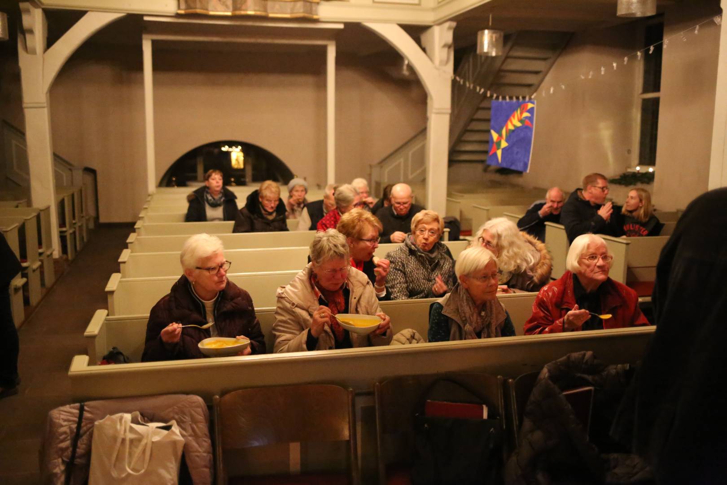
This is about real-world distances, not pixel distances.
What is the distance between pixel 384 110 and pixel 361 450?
31.2 feet

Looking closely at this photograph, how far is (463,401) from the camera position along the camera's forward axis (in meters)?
2.61

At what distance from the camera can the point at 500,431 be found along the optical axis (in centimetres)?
246

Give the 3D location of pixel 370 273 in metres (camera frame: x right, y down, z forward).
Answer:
(0.04, 0.17, 3.66)

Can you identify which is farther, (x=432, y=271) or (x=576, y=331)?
(x=432, y=271)

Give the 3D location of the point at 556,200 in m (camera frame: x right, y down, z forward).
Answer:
(1.78, -0.38, 6.11)

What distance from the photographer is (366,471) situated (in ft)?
8.55

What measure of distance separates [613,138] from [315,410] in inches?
292

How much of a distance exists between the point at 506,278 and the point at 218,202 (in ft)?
12.0

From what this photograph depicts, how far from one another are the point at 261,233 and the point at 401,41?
3.57 m

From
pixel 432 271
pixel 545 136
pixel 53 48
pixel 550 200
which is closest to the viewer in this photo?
pixel 432 271

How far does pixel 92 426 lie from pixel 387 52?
32.2 feet

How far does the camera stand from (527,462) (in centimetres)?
230

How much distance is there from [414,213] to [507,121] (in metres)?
1.88

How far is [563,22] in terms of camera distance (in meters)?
8.18

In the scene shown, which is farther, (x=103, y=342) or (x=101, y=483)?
(x=103, y=342)

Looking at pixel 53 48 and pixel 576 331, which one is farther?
pixel 53 48

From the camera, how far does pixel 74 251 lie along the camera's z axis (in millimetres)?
8820

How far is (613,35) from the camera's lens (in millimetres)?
8547

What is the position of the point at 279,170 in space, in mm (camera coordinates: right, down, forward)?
(-1479, -1264, 11711)

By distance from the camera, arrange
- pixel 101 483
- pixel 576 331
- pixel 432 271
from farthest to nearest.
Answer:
1. pixel 432 271
2. pixel 576 331
3. pixel 101 483

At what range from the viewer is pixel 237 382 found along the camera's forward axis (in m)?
2.48

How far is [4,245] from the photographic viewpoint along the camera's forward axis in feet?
13.1
